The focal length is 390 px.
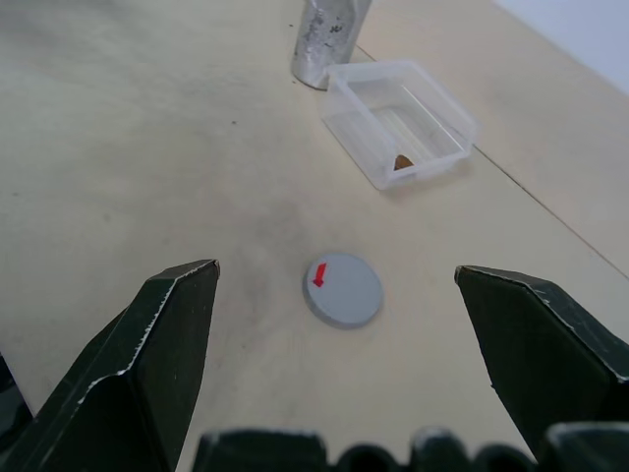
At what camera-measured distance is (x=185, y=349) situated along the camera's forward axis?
0.077 meters

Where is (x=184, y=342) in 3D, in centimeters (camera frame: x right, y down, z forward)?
(-2.5, 2.1, 7.6)

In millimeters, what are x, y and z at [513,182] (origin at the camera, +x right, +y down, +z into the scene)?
(193, -51, 366)

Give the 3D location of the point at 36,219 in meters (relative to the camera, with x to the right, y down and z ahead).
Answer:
(-0.149, -0.009, 0.210)

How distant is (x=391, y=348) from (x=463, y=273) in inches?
5.49

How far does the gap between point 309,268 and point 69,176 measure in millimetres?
155

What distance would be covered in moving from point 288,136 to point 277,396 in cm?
20.0

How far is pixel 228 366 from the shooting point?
19.6 centimetres

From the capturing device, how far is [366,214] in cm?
28.6

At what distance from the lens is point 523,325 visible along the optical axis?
76 millimetres

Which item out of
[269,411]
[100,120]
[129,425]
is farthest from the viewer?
[100,120]

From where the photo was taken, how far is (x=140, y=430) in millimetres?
62

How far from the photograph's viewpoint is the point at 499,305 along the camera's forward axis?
8.4 centimetres

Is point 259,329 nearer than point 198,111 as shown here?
Yes

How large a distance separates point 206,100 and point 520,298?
29.0 cm

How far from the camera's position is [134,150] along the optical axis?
25.8cm

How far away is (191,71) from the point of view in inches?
12.82

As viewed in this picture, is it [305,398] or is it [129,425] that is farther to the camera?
[305,398]

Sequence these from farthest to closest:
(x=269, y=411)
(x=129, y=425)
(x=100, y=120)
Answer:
1. (x=100, y=120)
2. (x=269, y=411)
3. (x=129, y=425)

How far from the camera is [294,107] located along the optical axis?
338 mm

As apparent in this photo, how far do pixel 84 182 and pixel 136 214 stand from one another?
0.126 feet

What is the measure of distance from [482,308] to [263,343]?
5.50 inches
